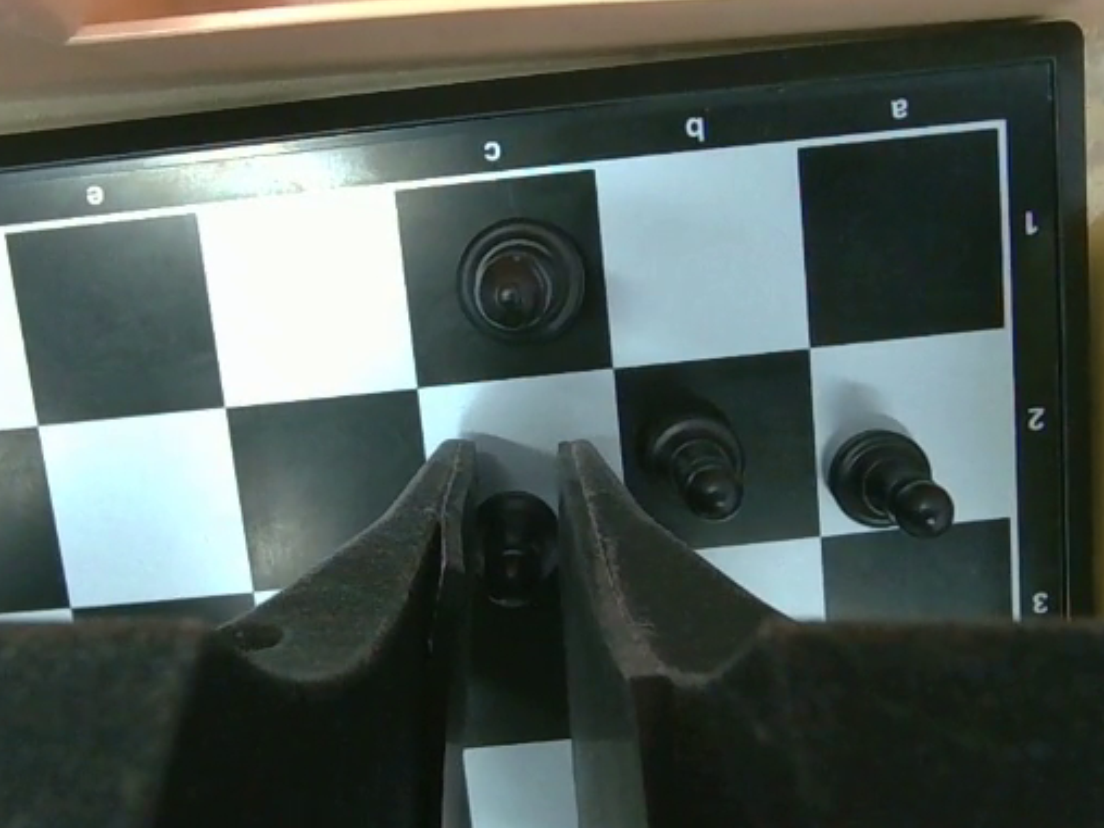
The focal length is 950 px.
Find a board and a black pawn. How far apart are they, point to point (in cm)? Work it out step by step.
Board: at (31, 379), depth ≈ 15.3 cm
Black pawn: at (889, 494), depth ≈ 13.8 cm
Difference across the image ≈ 13.5 cm
Depth difference = 15.3 - 13.8 = 1.5 cm
Straight-line distance = √(difference across the image² + depth difference²) = √(13.5² + 1.5²) = 13.6 cm
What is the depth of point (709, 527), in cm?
15.5
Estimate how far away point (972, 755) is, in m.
0.031
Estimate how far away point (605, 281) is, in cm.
14.9
